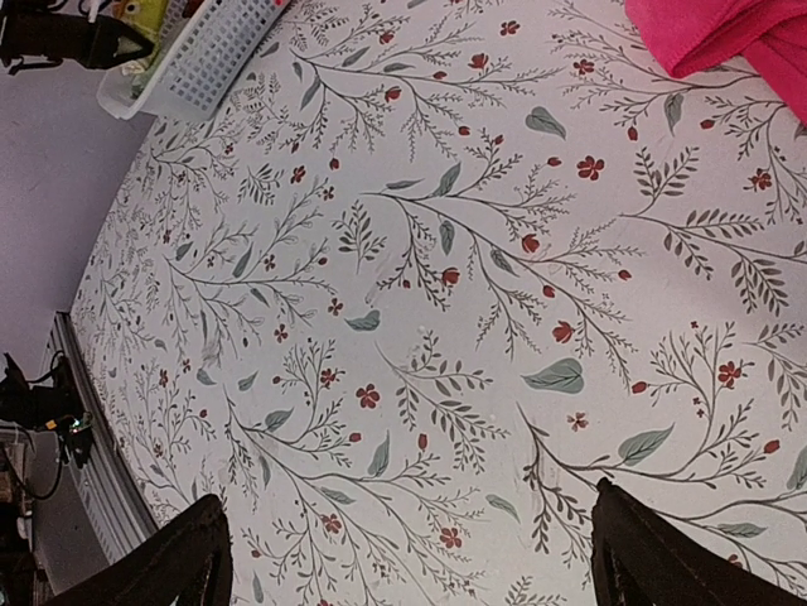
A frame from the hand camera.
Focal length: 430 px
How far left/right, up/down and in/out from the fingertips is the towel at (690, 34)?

0.167 metres to the right, 0.151 metres up, 0.167 metres forward

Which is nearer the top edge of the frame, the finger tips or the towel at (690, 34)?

the towel at (690, 34)

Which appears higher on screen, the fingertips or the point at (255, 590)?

the fingertips

